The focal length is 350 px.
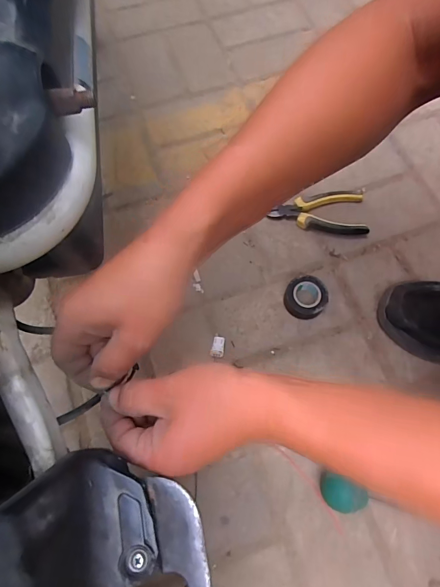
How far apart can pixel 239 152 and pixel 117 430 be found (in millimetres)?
205

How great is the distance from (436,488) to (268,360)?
0.986 feet

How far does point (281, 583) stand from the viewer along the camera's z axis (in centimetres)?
38.9

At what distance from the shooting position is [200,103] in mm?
651

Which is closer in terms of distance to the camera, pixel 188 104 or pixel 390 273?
pixel 390 273

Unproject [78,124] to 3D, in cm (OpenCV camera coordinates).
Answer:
(-9.2, -10.9, 22.7)

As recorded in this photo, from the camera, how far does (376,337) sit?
1.586 ft

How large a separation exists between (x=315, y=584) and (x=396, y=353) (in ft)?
0.947

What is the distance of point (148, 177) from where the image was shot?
590 mm

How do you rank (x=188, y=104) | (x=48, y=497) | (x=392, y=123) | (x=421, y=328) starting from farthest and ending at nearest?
(x=188, y=104)
(x=421, y=328)
(x=392, y=123)
(x=48, y=497)

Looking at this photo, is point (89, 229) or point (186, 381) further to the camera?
point (89, 229)

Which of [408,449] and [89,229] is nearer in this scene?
[408,449]

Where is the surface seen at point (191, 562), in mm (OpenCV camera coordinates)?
(-16, 153, 199)

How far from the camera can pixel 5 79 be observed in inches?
7.01

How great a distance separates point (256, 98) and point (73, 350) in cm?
58.2

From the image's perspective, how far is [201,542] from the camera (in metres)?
0.203

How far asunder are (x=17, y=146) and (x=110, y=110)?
21.05 inches

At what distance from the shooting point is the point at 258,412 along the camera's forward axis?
0.216m

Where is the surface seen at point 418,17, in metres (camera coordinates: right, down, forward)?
(0.122, -0.170, 0.216)

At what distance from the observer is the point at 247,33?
69.9 cm

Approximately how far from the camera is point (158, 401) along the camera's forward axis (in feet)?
0.736

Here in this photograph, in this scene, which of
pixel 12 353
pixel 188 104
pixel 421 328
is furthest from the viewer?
pixel 188 104

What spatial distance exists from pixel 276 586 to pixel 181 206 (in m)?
0.424
